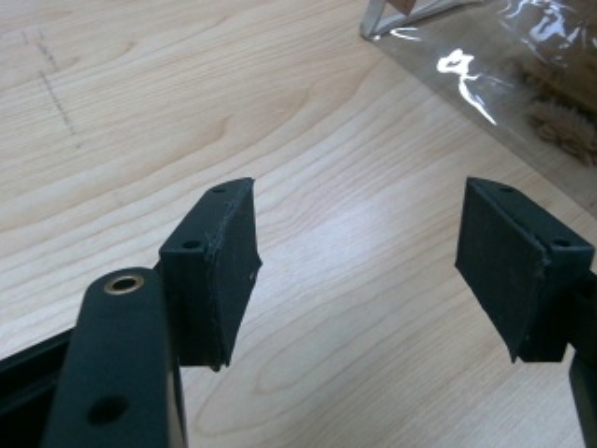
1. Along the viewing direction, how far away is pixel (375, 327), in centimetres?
14.8
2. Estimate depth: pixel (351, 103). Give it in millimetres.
226
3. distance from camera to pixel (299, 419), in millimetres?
131
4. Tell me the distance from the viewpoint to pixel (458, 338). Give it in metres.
0.144
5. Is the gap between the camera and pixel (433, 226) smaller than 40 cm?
yes
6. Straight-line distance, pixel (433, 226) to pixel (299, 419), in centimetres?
9.6
